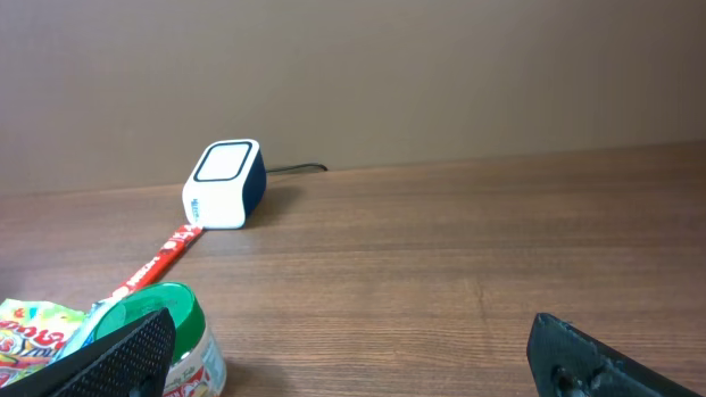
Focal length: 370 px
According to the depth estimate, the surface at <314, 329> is 326 mm from the camera.
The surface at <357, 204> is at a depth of 513 mm.
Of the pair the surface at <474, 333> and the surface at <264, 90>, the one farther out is the surface at <264, 90>.
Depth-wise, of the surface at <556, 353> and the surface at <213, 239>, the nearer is the surface at <556, 353>.
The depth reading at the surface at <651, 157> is 526 mm.
